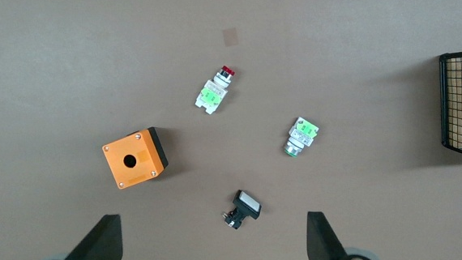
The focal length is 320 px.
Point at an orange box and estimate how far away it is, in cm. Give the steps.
Pixel: (137, 159)
Opposite edges: (110, 168), (161, 148)
Apparent span = sqrt((161 - 110)^2 + (168 - 148)^2) = 55 px
Physical span: about 8.8 cm
Depth = focal length * physical span / apparent span = 320 * 8.8 / 55 = 51.2 cm
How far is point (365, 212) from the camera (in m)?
0.55
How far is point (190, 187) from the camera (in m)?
0.57
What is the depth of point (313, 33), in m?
0.53
